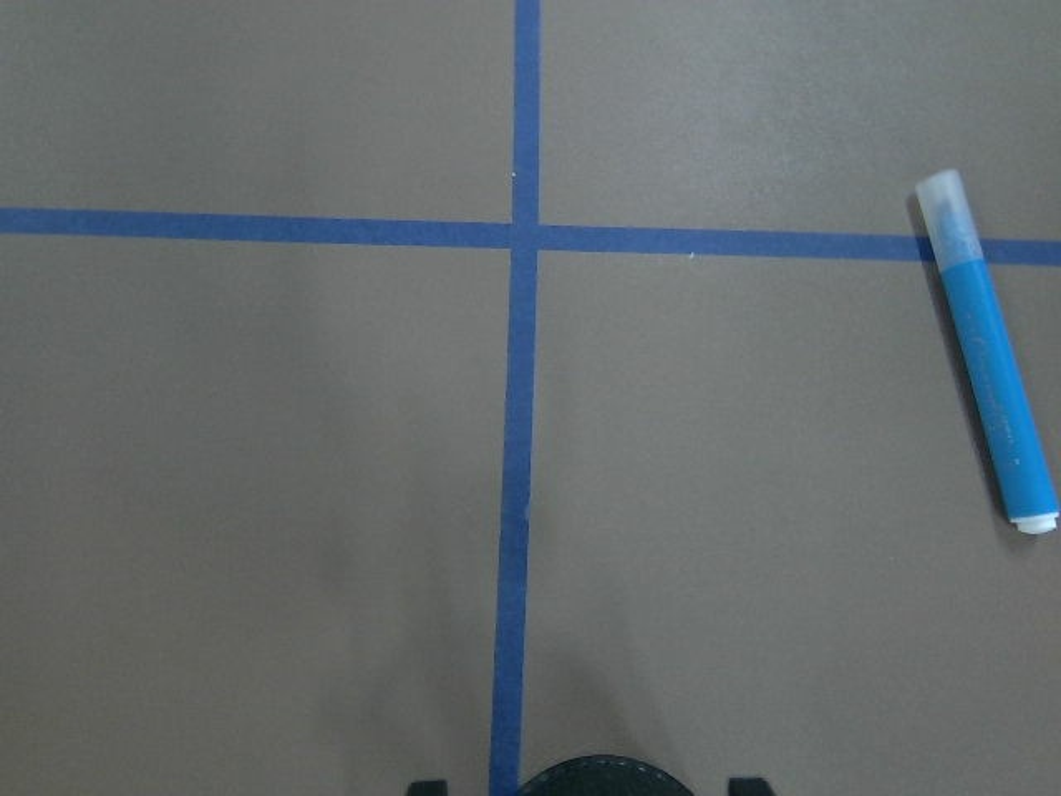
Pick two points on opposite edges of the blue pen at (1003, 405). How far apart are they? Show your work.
True span ≈ 13.3 cm
Endpoints: (938, 173), (1039, 532)
Apparent span = √((1039 − 938)² + (532 − 173)²) = 373 px
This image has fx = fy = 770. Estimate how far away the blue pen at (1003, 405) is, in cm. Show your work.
Depth = focal length × true span / apparent span = 770 × 13.3 / 373 = 27.5 cm
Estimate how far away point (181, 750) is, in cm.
25.5
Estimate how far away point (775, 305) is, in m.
0.29
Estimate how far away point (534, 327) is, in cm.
28.4
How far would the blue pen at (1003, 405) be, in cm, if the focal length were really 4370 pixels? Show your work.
Depth = focal length × true span / apparent span = 4370 × 13.3 / 373 = 155.8 cm
